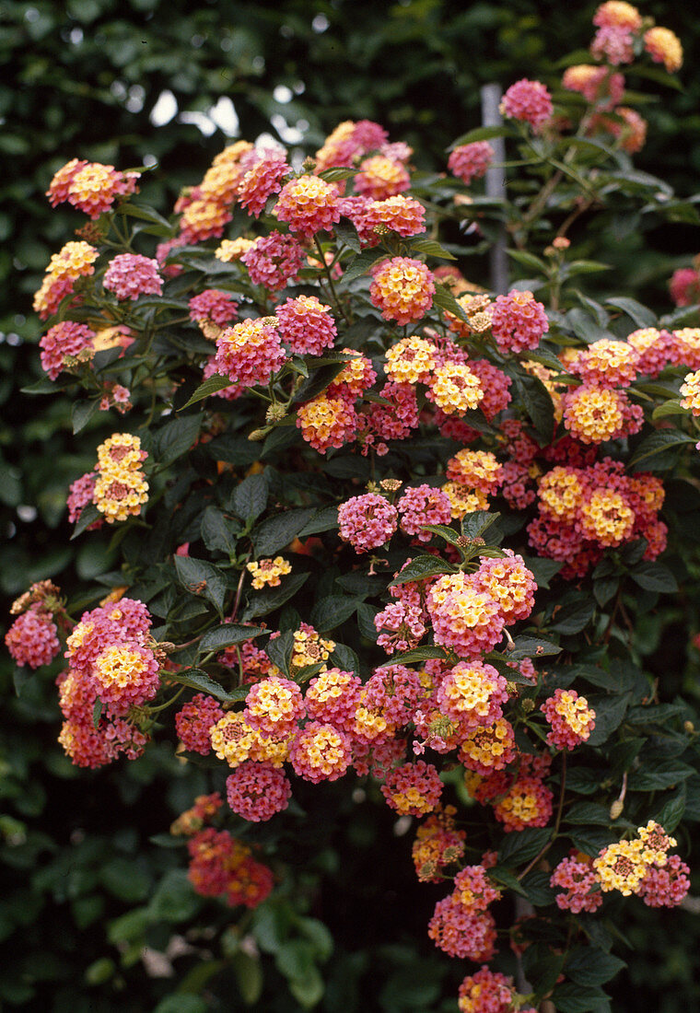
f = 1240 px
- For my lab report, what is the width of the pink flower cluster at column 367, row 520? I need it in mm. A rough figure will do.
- 27 mm
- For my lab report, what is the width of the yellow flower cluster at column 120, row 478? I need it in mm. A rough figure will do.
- 24 mm
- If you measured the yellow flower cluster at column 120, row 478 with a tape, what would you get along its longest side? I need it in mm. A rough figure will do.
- 42 mm
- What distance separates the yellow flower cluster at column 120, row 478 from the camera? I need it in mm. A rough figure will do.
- 596 mm
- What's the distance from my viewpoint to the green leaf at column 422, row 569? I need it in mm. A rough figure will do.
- 526 mm
